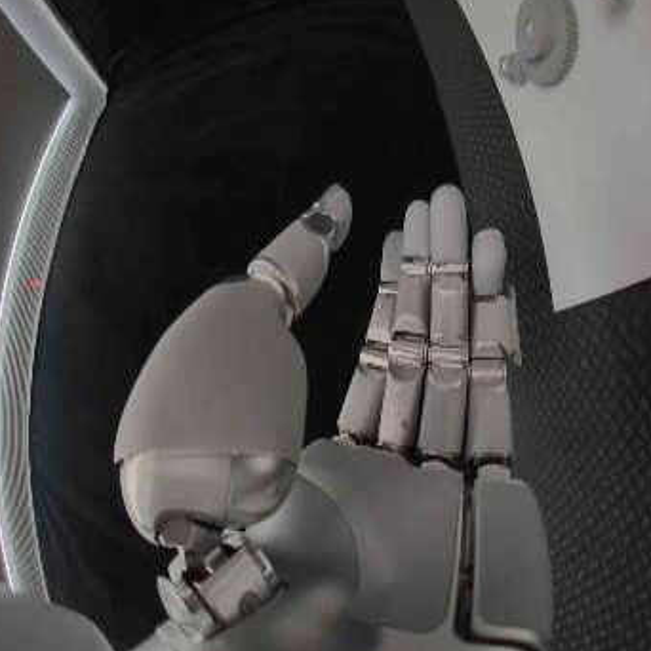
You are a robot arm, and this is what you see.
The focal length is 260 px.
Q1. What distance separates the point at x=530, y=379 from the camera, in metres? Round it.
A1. 0.19m or so.

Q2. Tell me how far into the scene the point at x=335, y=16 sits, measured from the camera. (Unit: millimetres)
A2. The depth is 754mm.

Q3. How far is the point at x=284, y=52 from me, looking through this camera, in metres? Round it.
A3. 0.78m, roughly.

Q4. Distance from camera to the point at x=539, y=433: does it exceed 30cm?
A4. No.

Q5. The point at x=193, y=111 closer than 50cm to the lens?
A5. No.

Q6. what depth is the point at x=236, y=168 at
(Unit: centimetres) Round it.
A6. I'd estimate 75cm.

